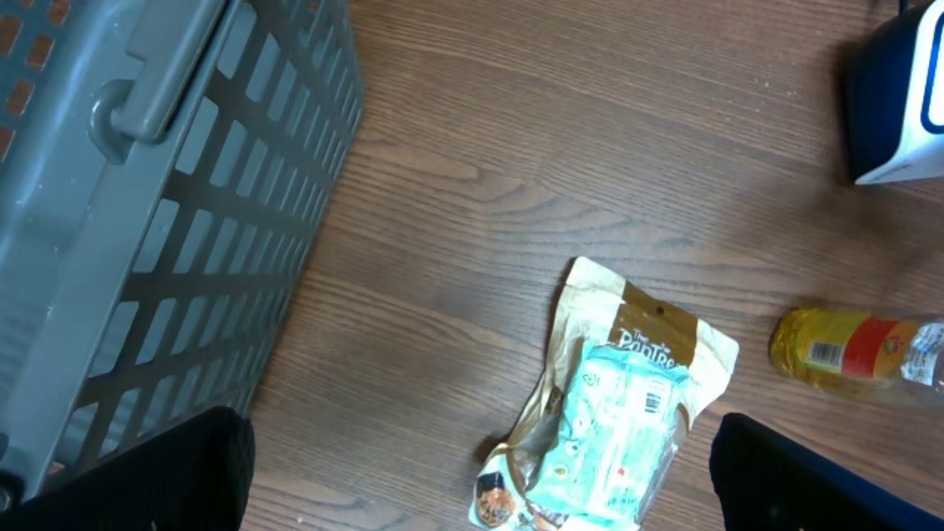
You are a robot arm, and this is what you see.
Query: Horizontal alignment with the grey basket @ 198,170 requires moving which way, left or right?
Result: left
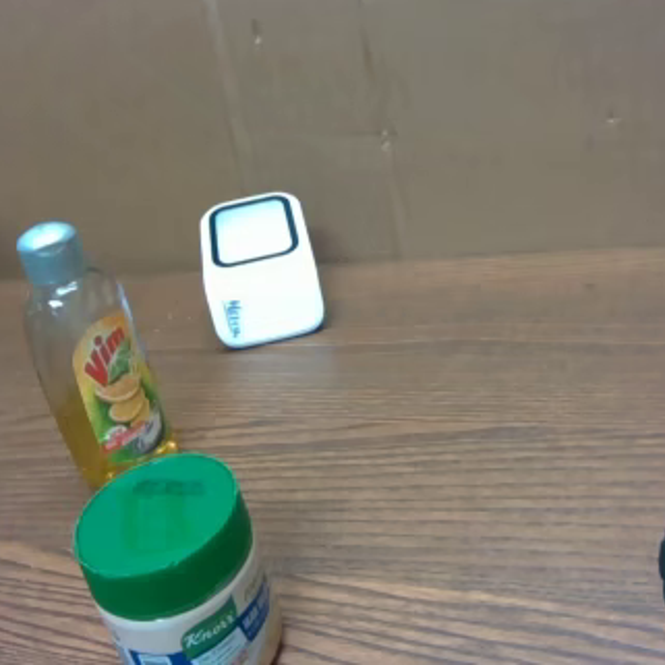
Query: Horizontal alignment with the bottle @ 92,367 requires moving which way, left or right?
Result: left
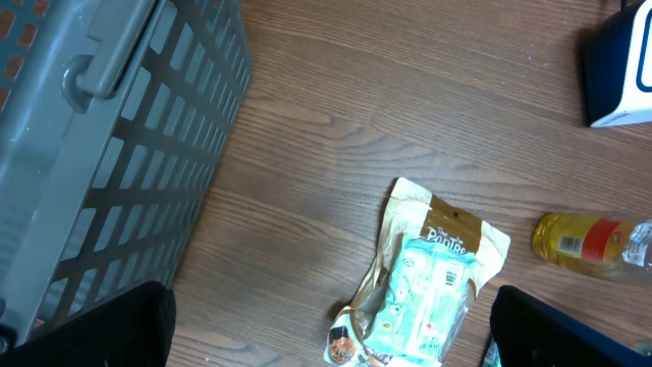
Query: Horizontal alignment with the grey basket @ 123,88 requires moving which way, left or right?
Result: left
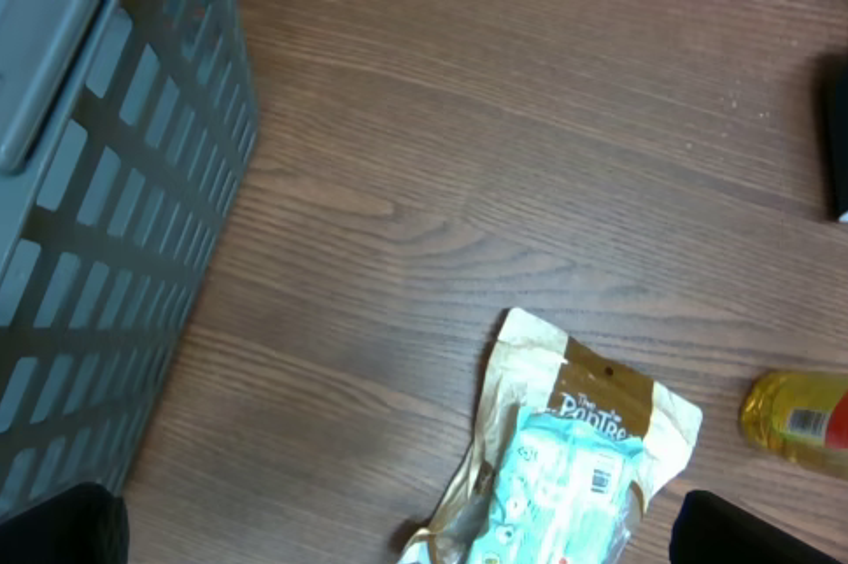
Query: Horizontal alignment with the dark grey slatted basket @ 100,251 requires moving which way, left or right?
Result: left
